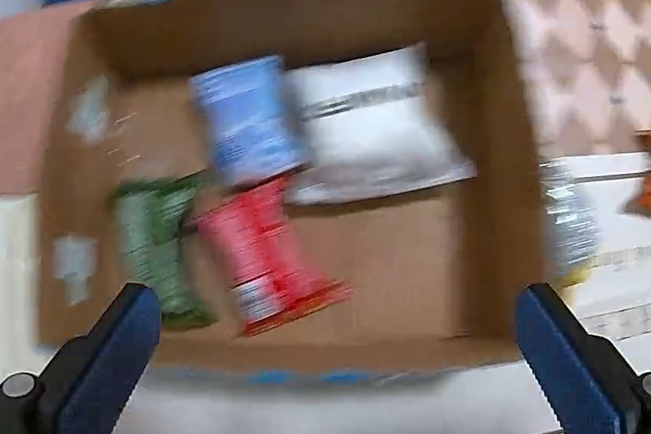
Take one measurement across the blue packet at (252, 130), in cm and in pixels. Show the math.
Actual span ≈ 9.4 cm
Edge pixels: (235, 65), (266, 179)
Span in the image = √((266 - 235)² + (179 - 65)²) = 118 px
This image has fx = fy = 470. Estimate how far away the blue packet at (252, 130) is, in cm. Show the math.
Distance from the camera = focal length × actual span / span in the image = 470 × 9.4 / 118 = 37.4 cm
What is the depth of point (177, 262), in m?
0.32
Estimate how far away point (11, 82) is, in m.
0.41
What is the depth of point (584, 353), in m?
0.08
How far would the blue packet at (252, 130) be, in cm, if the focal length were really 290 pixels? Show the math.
Distance from the camera = focal length × actual span / span in the image = 290 × 9.4 / 118 = 23.1 cm
